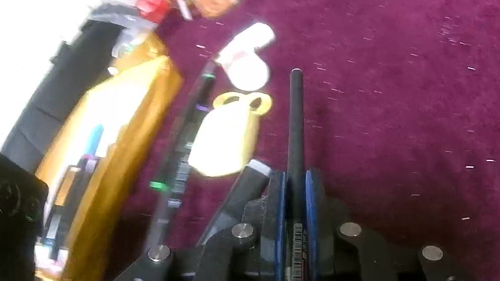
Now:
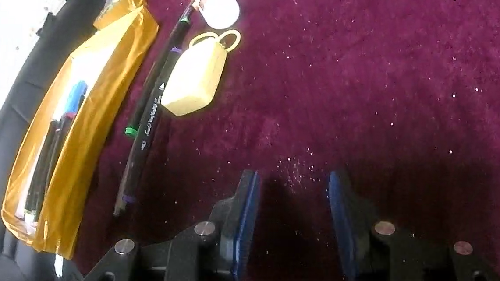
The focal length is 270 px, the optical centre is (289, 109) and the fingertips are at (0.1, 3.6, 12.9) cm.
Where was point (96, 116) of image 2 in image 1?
[120, 165]
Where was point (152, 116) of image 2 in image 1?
[179, 174]
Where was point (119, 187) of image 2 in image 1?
[146, 240]
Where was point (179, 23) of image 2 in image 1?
[205, 79]
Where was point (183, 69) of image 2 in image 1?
[210, 129]
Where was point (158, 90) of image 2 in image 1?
[185, 148]
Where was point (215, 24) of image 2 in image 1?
[242, 86]
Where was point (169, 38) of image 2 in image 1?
[193, 93]
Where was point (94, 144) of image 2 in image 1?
[118, 194]
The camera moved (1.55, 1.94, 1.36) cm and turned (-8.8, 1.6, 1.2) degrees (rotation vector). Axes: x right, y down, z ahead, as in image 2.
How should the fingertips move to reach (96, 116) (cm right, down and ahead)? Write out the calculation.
Same point in image 1: (120, 165)
Lens distortion: too large to triangulate
Depth: about 22.0 cm
Right of the camera: about -19.5 cm
Down from the camera: about 0.7 cm
From the fingertips = (right, down, depth) - fingertips = (-19.5, 0.7, 22.0) - (0.1, 3.6, 12.9) = (-19.6, -2.9, 9.1) cm
If I closed now, would that point be between the fingertips? no
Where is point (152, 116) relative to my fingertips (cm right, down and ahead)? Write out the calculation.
Same point in image 1: (179, 174)
Lens distortion: too large to triangulate
Depth: about 20.1 cm
Right of the camera: about -11.3 cm
Down from the camera: about 0.5 cm
From the fingertips = (right, down, depth) - fingertips = (-11.3, 0.5, 20.1) - (0.1, 3.6, 12.9) = (-11.4, -3.1, 7.2) cm
If I closed now, would that point be between the fingertips? no
